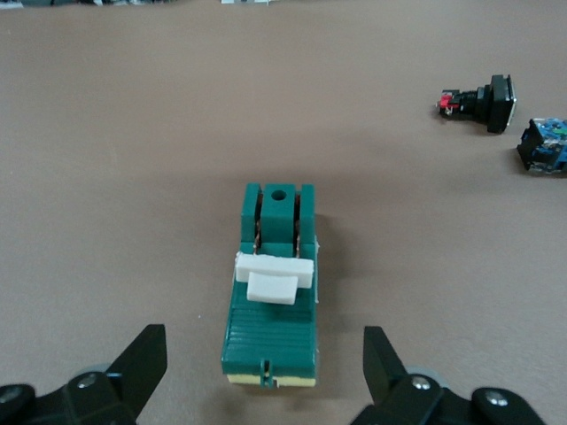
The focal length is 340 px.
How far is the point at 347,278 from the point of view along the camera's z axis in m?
0.213

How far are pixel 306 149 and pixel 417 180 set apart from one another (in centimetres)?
9.6

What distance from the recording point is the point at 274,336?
0.159 m

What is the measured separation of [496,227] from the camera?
238mm

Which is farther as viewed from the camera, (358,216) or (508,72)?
(508,72)

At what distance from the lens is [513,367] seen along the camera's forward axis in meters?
0.176

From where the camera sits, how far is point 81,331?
0.633ft

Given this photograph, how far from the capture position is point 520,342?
0.184 m

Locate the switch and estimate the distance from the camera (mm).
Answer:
(273,293), 158 mm

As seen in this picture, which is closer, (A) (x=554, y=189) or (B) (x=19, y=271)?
(B) (x=19, y=271)

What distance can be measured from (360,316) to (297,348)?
56 millimetres

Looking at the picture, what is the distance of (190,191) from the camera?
269 millimetres

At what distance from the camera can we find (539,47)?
1.421ft

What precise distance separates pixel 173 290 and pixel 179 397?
0.062m

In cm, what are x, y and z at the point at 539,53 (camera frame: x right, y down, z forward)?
(31.2, -20.1, 42.1)

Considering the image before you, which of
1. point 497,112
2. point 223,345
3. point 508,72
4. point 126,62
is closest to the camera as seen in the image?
point 223,345

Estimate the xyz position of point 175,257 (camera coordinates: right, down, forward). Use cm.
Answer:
(-7.3, 2.7, 22.7)

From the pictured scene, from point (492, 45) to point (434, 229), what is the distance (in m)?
0.348
